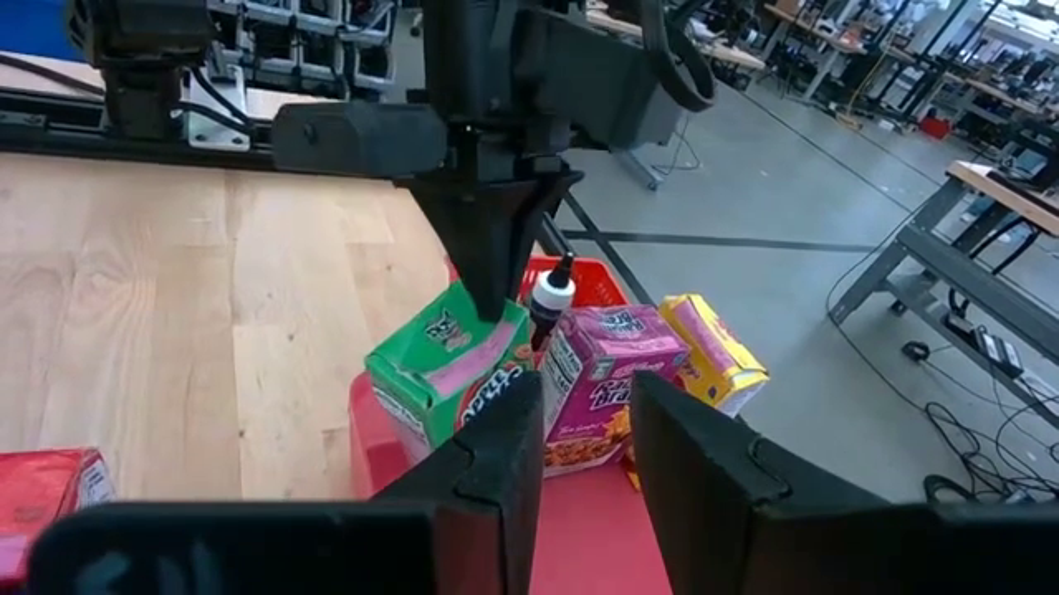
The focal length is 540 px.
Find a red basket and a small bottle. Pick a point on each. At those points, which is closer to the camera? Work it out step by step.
Red basket: at (598, 291), depth ≈ 48.8 cm
Small bottle: at (553, 288), depth ≈ 37.1 cm
Depths: 37.1 < 48.8
Answer: small bottle
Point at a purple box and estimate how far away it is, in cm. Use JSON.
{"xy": [613, 341], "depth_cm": 30.8}
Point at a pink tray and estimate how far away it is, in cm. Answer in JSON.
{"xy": [598, 547], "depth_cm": 34.3}
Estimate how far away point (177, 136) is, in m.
0.487
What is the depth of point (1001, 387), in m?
2.465
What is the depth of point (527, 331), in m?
0.269
